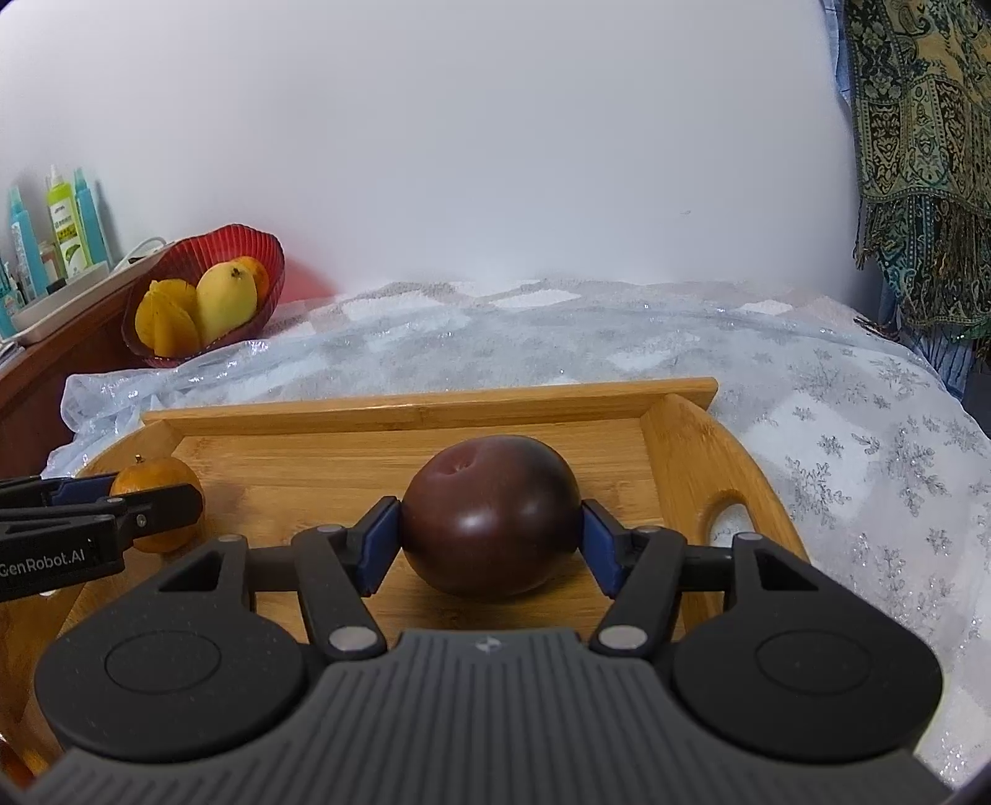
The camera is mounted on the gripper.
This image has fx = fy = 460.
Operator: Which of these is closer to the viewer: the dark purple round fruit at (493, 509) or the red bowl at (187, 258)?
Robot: Should be the dark purple round fruit.
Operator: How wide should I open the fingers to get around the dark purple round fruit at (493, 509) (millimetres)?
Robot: I'd say 52 mm.
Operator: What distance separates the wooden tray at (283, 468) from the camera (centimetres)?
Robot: About 23.5 cm from the camera.
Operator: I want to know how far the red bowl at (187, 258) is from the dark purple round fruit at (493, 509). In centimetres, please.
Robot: Straight line: 60.1 cm.
